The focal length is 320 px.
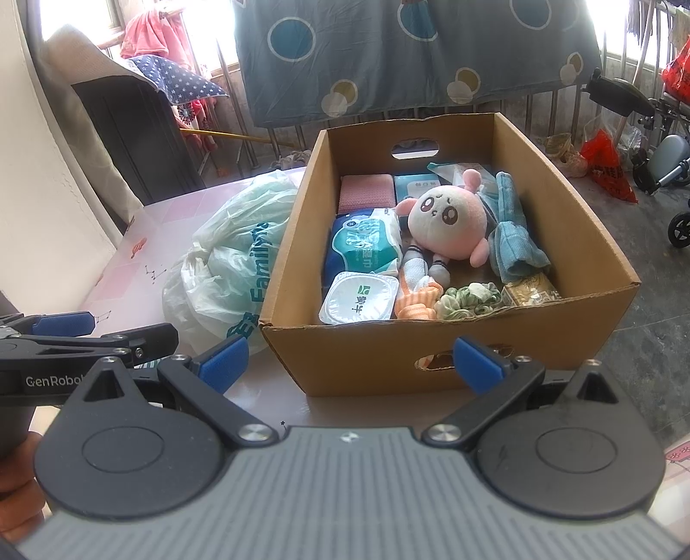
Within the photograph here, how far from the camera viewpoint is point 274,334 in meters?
0.22

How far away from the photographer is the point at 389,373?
25.1 cm

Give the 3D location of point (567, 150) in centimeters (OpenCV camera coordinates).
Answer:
(96.3, -52.5, 114.9)

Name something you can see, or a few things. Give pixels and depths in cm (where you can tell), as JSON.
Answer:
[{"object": "cardboard box", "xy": [448, 340]}, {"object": "scrunchie", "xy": [467, 299], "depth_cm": 29.6}, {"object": "plush toy", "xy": [448, 224], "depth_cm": 34.8}, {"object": "folded cloth", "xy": [512, 232], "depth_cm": 32.0}, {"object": "tissue pack", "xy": [367, 245], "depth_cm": 36.2}]

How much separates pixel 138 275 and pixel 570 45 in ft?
5.78

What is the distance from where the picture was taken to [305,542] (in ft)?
0.11

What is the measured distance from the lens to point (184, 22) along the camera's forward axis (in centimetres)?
109.0

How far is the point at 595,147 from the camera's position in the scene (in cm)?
103.2

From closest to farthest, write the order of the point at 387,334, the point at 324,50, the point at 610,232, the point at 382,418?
the point at 387,334 → the point at 382,418 → the point at 610,232 → the point at 324,50

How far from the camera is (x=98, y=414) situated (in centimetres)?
5.1

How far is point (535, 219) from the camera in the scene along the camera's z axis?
34.9 cm

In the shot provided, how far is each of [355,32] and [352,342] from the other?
4.481ft

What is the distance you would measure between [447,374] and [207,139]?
5.665 feet

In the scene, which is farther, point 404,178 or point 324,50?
point 324,50

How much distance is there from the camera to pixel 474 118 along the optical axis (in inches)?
17.68

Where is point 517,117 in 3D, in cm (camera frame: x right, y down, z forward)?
(80.6, -73.1, 130.9)

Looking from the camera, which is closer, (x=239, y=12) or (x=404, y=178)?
(x=404, y=178)

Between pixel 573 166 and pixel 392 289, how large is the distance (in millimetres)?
1317
